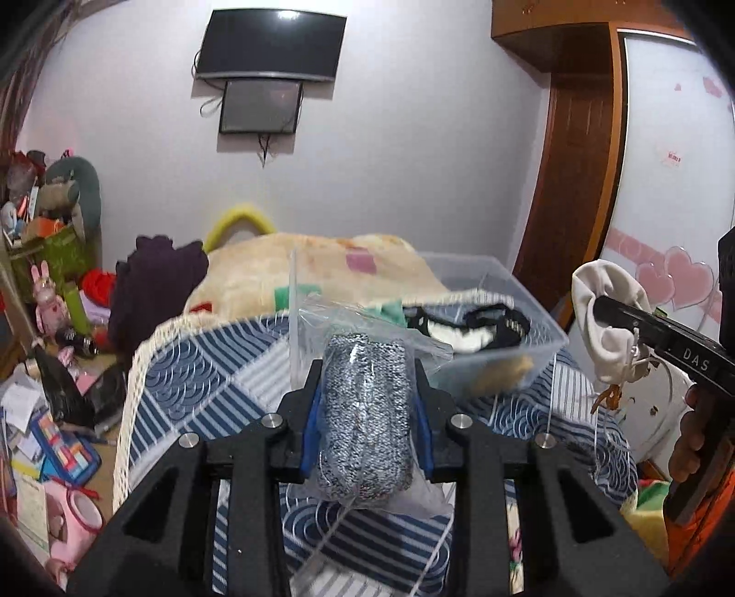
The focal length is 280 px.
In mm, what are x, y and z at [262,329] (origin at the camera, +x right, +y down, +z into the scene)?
(-113, 35, 289)

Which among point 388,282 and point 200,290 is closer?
point 388,282

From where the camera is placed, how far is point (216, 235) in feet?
4.459

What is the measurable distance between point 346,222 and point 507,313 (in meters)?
1.479

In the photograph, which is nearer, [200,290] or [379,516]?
[379,516]

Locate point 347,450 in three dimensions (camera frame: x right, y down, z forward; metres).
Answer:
(-0.007, 0.054, 0.088)

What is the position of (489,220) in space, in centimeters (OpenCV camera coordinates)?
(94.4, -59.6, 201.3)

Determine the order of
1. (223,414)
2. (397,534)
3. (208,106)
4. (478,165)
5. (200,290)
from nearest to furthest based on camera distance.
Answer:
(397,534), (223,414), (200,290), (208,106), (478,165)

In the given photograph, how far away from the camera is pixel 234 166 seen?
4.066 feet

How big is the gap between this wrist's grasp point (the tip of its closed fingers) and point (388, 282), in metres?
0.208

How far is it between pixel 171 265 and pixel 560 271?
2.290 metres

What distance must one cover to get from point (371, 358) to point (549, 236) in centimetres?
230.0

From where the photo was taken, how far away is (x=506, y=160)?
1.794 meters

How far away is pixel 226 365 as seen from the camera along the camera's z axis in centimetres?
23.8

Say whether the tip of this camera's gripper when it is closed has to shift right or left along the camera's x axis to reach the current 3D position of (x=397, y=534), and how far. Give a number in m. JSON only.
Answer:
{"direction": "right", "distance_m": 0.021}

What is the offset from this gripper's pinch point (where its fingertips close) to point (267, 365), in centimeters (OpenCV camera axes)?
(-9.5, 3.0, 11.8)

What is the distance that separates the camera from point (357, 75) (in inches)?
47.18

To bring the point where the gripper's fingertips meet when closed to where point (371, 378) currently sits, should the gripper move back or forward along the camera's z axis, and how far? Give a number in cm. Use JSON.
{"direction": "back", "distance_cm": 2.3}

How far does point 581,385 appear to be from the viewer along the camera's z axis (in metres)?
0.262

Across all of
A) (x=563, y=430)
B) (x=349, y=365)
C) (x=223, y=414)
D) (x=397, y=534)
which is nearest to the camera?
(x=349, y=365)

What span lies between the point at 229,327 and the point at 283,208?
1.323 meters

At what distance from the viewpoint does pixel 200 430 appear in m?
0.181

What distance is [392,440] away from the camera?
3.63 inches

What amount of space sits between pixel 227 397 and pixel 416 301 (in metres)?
0.248

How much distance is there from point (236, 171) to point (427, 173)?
114.2cm

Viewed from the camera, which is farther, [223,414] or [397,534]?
[223,414]

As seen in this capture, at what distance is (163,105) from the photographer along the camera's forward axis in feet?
2.943
